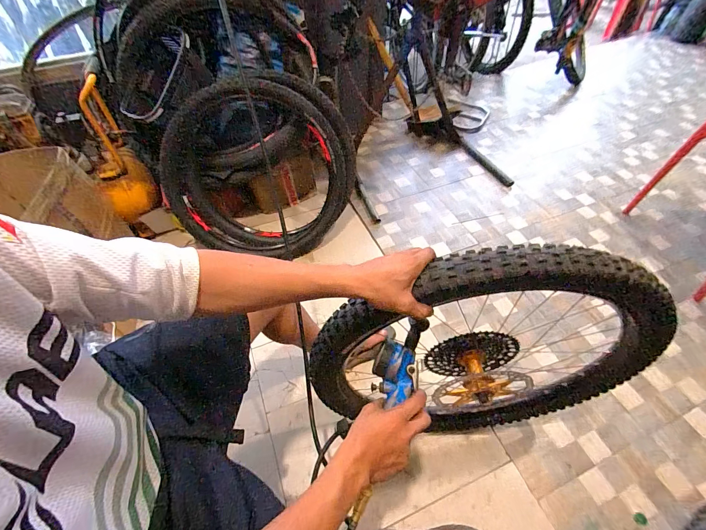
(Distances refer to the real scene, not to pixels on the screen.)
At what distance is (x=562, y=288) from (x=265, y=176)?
1.226 meters

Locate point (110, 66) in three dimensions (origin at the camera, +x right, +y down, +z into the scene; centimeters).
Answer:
(-90.9, -74.4, 122.1)

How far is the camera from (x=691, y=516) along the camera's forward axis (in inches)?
31.24

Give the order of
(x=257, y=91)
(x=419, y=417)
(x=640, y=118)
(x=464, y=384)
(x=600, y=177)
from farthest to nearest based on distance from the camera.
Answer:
1. (x=640, y=118)
2. (x=600, y=177)
3. (x=257, y=91)
4. (x=464, y=384)
5. (x=419, y=417)

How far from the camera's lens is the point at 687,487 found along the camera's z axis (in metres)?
0.834

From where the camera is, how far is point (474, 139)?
1883 millimetres

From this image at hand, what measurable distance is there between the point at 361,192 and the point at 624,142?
1.603 m

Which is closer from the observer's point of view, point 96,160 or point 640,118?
point 96,160

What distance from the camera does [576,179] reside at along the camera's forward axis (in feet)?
5.388

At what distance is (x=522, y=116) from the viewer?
2.053 m

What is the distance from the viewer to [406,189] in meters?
1.655

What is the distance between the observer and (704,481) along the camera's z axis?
842 mm

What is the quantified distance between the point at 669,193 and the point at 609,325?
1.020 meters

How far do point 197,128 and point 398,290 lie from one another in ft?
3.845

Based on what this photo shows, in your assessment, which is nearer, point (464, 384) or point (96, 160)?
point (464, 384)

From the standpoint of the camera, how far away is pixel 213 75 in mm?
1153

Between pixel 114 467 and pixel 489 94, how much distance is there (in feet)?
8.431

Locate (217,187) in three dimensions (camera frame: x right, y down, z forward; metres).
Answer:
(-0.573, -0.328, 1.372)

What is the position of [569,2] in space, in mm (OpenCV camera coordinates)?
(898, -1089, 1349)

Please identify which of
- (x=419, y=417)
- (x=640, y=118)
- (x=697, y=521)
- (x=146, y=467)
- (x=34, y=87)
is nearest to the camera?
(x=146, y=467)

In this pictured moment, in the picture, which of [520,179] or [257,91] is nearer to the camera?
[257,91]

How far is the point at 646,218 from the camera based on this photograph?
1.473 metres

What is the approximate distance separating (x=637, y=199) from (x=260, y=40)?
1.752 m
